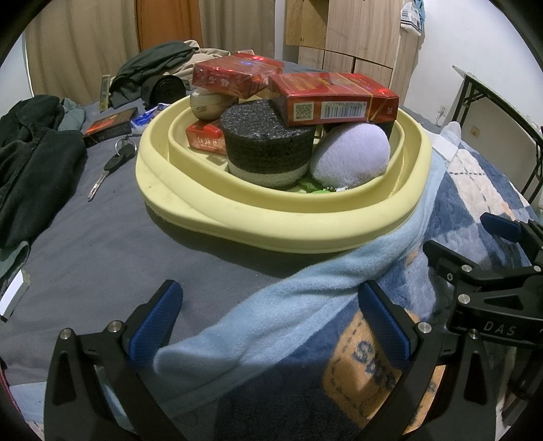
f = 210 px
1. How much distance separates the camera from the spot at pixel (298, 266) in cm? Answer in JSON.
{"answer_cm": 11.3}
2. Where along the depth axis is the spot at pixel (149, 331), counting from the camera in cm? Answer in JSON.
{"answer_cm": 6.7}
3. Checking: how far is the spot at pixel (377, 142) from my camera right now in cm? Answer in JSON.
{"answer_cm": 10.9}
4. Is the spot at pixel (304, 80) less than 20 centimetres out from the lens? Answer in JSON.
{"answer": true}
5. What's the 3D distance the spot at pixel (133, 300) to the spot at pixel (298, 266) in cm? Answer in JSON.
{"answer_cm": 9.9}
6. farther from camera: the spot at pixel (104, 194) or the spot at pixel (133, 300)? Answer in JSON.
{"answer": "spot at pixel (104, 194)"}
